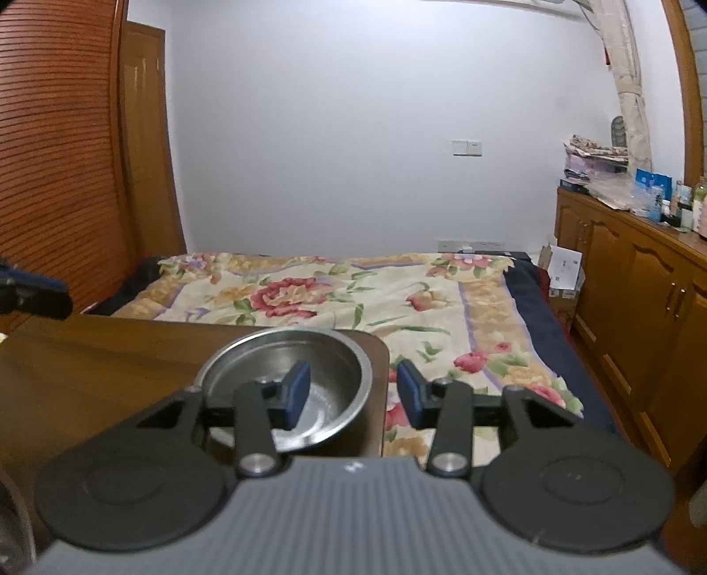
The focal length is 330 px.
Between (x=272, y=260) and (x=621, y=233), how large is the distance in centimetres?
150.2

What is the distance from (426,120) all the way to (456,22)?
2.226 feet

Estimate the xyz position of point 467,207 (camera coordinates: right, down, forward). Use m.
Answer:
(0.662, -0.493, 1.814)

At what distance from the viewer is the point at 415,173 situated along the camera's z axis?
5.865ft

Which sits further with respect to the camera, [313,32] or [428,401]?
[313,32]

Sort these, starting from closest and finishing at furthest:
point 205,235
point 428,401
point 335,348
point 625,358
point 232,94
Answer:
point 428,401 < point 335,348 < point 625,358 < point 232,94 < point 205,235

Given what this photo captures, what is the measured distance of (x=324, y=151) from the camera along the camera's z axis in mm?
1816

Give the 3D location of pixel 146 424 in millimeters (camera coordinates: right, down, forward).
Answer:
(-53, 34, 65)

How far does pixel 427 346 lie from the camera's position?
29.70 inches

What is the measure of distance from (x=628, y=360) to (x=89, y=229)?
2.13 metres

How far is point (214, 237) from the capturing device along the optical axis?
2.18 metres

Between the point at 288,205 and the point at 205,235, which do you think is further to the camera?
the point at 205,235

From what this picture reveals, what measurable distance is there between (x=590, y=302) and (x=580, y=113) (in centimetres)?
115.2

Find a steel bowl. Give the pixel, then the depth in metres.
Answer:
[335,367], 0.249 metres

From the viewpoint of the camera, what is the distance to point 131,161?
1541mm

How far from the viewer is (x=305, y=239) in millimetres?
2071

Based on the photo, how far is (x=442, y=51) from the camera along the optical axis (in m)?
1.45

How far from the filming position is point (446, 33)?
4.555 feet
